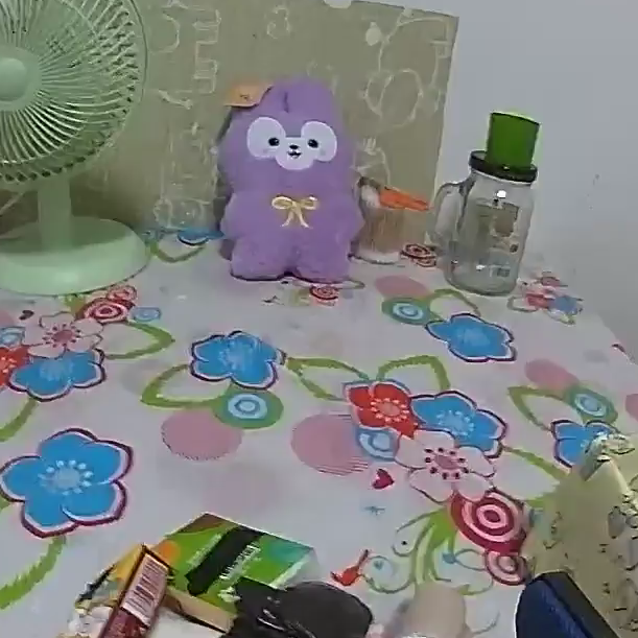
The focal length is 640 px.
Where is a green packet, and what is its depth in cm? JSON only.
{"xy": [210, 551], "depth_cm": 29.9}
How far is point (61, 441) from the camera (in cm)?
40.8
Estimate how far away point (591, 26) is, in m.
0.61
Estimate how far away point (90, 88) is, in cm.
46.0
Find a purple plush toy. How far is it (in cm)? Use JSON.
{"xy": [285, 156], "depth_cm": 60.5}
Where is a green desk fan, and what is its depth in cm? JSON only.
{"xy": [19, 52], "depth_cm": 42.1}
